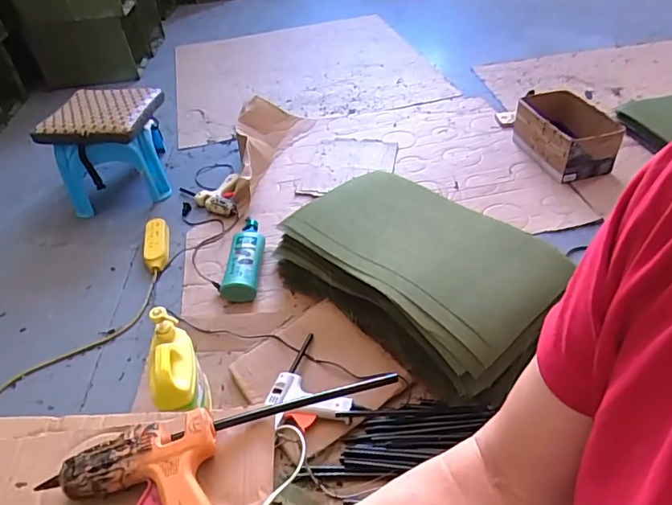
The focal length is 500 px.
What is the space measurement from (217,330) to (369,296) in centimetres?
35.7

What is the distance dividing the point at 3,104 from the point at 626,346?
2.439m

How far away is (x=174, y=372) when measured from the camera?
32.14 inches

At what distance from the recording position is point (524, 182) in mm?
1432

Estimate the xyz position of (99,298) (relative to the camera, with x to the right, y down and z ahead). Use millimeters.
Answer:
(-583, 114, 1222)

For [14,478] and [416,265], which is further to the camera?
[416,265]

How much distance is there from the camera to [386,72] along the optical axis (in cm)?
206.4

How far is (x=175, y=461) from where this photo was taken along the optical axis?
516 mm

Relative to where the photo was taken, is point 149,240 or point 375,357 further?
point 149,240

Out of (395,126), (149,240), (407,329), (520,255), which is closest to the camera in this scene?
(407,329)

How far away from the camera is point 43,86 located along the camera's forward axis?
2.200m

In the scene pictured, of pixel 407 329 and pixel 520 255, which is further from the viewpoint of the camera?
pixel 520 255

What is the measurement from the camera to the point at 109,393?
3.343 feet

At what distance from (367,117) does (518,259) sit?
97.9cm

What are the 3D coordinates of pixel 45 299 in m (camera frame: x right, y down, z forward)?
(-0.726, 0.117, 1.238)

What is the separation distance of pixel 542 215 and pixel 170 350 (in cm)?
98.9

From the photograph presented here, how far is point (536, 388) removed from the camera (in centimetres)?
36.4

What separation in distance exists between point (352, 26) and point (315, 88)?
76.9 centimetres

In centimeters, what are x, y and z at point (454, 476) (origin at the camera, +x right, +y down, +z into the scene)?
(9.3, 17.6, 39.1)

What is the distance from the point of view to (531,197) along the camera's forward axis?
138.1 centimetres

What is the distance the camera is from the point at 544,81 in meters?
1.896

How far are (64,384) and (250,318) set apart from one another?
1.312 feet

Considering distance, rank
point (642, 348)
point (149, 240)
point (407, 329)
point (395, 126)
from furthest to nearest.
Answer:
point (395, 126)
point (149, 240)
point (407, 329)
point (642, 348)
